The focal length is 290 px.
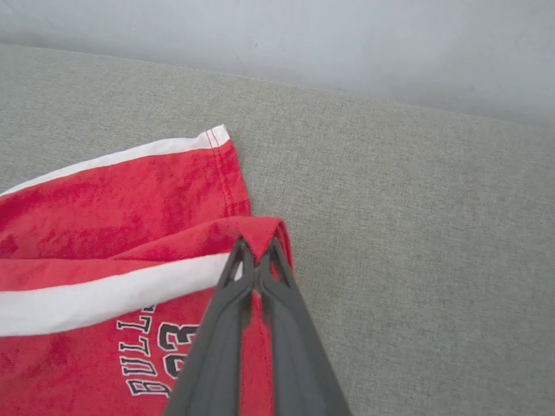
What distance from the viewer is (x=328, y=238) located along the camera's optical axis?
22.1 centimetres

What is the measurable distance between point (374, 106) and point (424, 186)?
0.088 m

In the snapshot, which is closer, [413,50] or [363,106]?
[363,106]

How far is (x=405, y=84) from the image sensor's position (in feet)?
1.248

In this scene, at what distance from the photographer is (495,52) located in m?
0.308

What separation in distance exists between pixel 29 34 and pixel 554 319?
28.82 inches

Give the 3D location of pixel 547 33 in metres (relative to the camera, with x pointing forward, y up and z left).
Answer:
(0.274, 0.169, -0.262)

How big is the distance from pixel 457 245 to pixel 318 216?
106mm

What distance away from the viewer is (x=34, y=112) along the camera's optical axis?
0.841 ft

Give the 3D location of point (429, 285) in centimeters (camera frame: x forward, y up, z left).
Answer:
(21.1, -5.6, -10.9)

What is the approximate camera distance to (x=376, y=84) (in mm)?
388

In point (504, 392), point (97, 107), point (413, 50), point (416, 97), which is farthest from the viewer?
point (416, 97)

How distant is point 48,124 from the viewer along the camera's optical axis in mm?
252

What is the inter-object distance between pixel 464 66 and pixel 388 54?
0.285 ft

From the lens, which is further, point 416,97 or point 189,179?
point 416,97

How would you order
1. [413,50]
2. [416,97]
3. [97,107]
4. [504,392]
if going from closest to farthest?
1. [504,392]
2. [97,107]
3. [413,50]
4. [416,97]

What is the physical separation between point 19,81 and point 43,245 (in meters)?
0.211

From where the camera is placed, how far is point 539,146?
26.0 centimetres

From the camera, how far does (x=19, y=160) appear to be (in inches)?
9.28

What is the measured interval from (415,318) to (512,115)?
0.351 metres

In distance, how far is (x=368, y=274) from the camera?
21.2 centimetres

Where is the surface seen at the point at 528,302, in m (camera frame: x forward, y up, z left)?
(0.210, -0.068, -0.181)

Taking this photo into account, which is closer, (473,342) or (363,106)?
(473,342)
